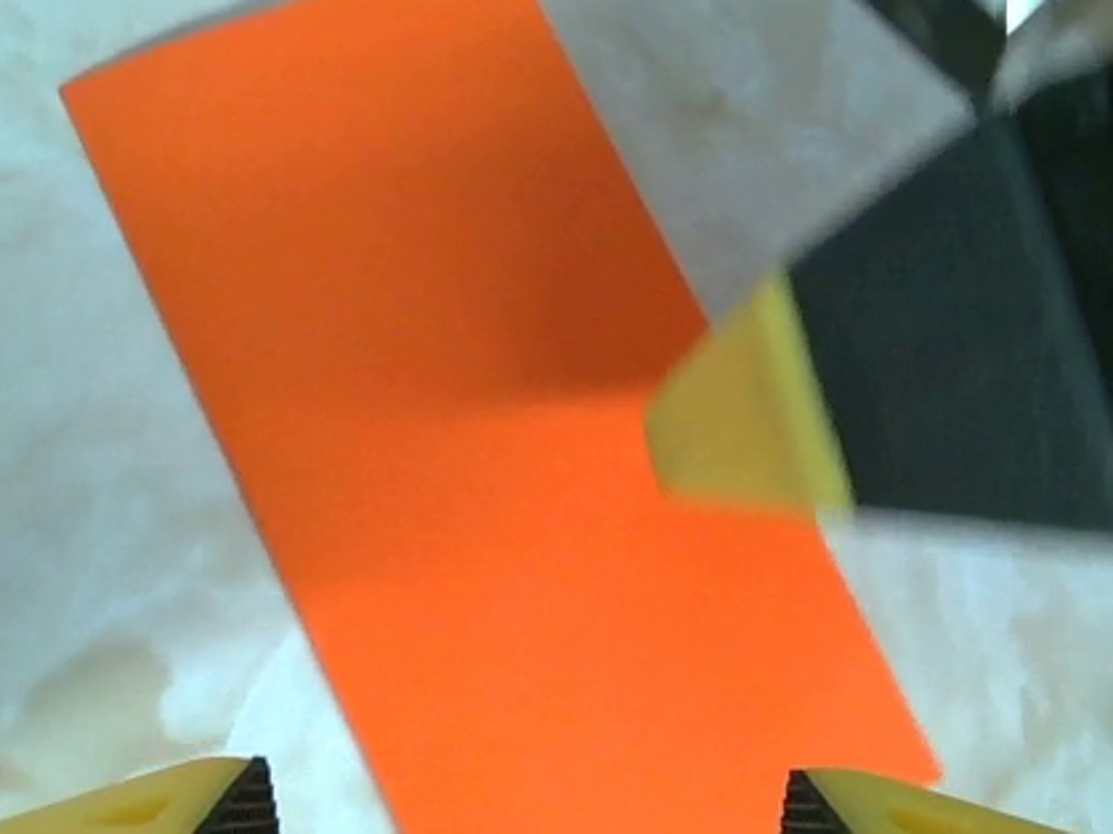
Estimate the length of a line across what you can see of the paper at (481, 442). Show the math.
Physical size ≈ 10.2 cm
Opposite edges: (269, 549), (706, 330)
Size in the image = √((706 - 269)² + (549 - 330)²) = 489 px
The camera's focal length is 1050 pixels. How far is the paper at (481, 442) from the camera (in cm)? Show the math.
Distance from the camera = focal length × physical size / size in the image = 1050 × 10.2 / 489 = 21.9 cm
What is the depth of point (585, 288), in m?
0.220
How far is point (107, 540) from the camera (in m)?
0.190
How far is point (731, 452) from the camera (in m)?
0.152
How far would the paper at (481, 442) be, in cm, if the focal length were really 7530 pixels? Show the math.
Distance from the camera = focal length × physical size / size in the image = 7530 × 10.2 / 489 = 157.1 cm
